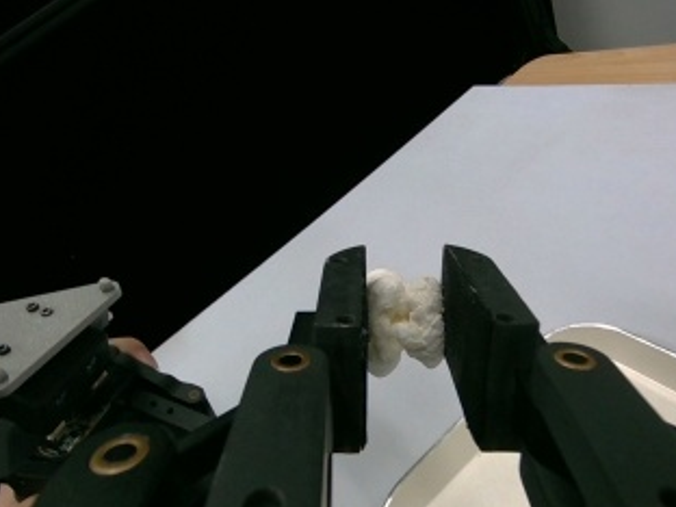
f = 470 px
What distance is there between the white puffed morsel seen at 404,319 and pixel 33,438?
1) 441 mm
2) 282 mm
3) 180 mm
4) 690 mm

3

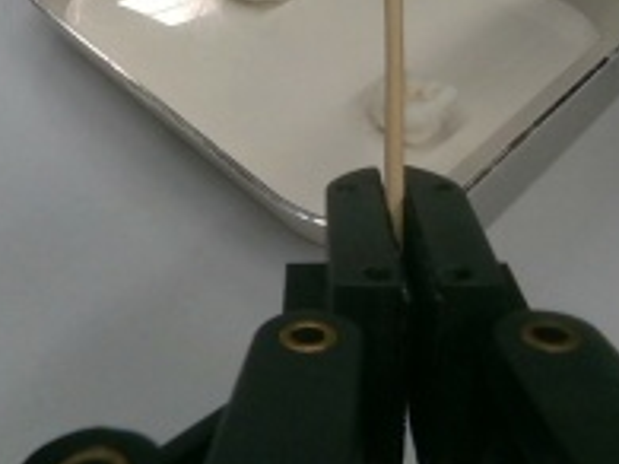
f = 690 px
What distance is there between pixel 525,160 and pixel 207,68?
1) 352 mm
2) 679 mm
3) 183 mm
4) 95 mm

4

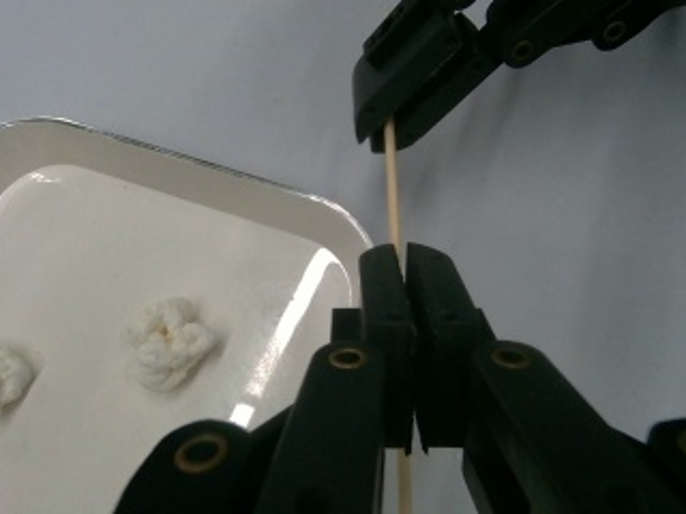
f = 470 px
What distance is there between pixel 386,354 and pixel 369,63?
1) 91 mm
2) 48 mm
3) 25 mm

1

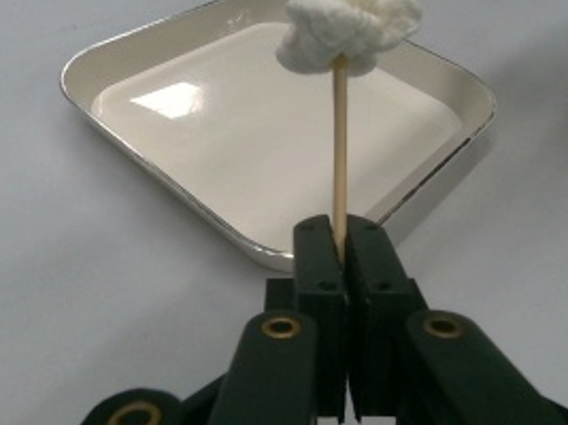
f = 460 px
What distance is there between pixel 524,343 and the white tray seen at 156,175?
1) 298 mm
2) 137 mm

2

